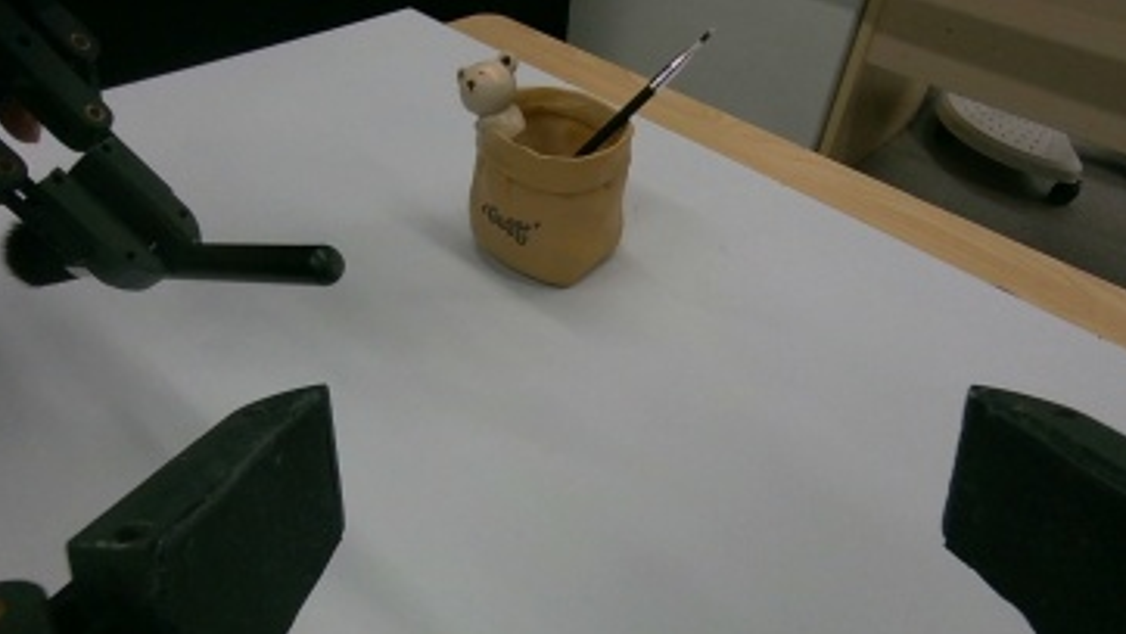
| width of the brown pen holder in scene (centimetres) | 7.5 |
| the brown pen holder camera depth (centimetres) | 32.8 |
